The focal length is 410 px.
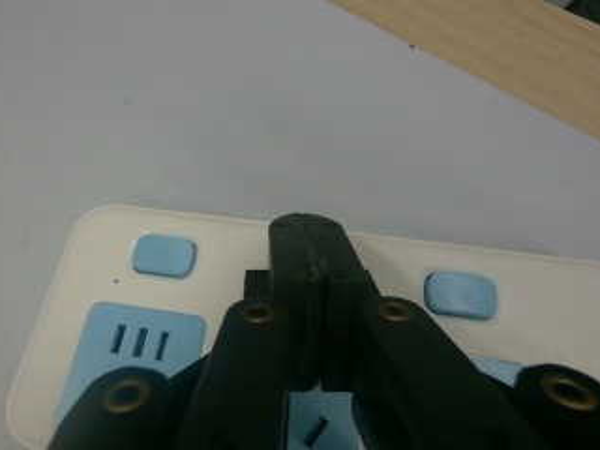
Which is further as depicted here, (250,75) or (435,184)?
(250,75)

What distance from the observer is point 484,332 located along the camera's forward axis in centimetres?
11.0

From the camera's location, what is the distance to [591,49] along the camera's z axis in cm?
19.4

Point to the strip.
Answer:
[525,310]

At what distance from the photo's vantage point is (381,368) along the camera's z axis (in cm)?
6.4

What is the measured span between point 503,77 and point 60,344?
201 mm

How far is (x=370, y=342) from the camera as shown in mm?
69

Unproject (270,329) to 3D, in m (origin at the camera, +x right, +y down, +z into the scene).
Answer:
(-0.005, 0.018, 0.069)

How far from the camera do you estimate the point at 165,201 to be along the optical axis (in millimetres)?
159

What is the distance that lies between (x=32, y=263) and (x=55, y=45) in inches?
4.67

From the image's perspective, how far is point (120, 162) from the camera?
166 mm

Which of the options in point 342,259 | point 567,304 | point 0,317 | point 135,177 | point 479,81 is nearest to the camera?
point 342,259

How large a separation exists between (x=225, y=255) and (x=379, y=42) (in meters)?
0.138

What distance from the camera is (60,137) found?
0.171 metres

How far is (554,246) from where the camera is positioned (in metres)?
0.153

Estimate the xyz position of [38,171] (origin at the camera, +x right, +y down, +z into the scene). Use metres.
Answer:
(-0.111, -0.023, 0.163)

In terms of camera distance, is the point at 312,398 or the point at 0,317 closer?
the point at 312,398

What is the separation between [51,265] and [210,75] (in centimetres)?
10.8
